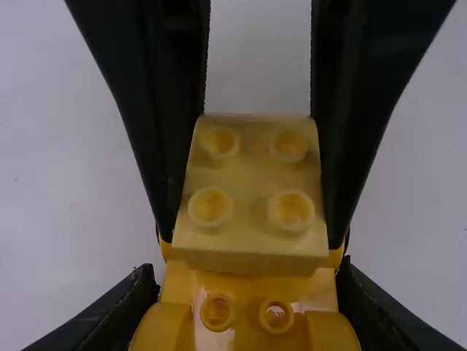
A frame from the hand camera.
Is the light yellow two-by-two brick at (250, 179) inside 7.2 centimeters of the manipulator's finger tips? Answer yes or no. yes
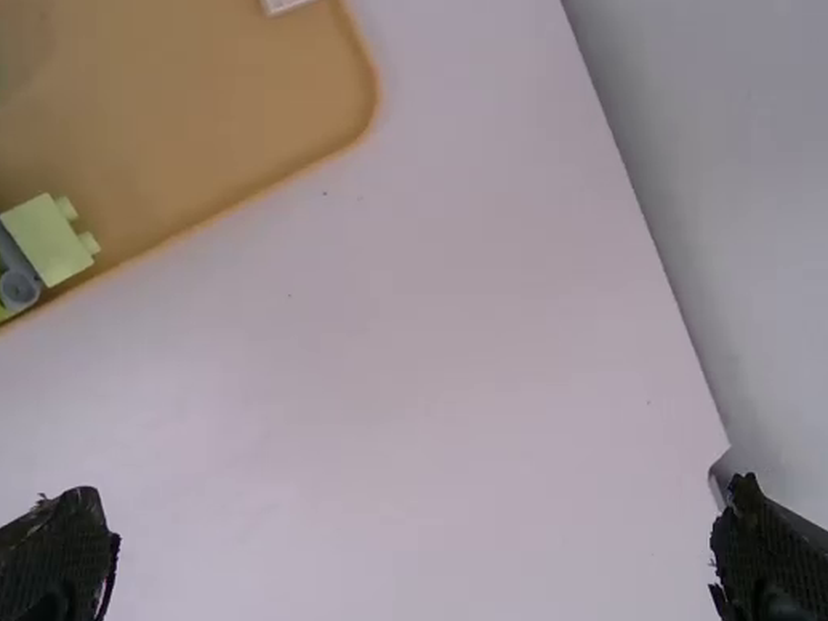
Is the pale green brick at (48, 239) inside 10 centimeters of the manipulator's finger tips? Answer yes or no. no
